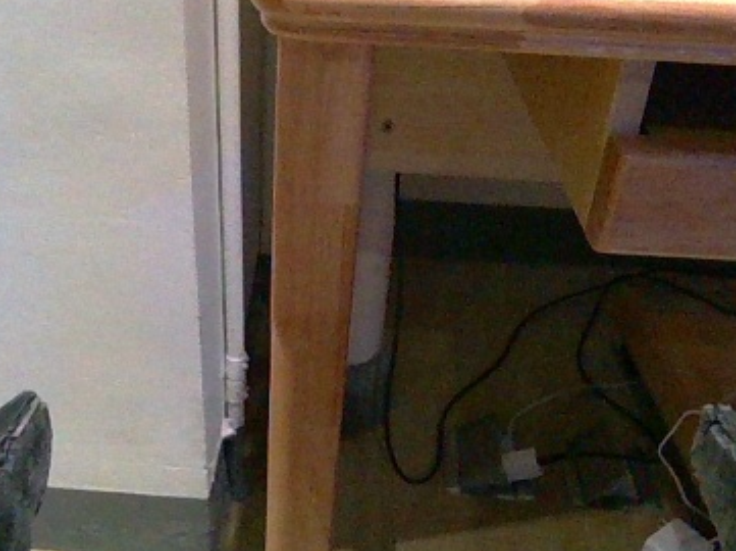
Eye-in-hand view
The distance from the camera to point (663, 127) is 33.3 cm.
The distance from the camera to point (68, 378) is 78.6 cm.
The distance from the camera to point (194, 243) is 70.8 cm.
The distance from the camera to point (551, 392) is 120.6 cm.
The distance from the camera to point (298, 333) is 39.6 cm.
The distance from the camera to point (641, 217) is 33.7 cm.
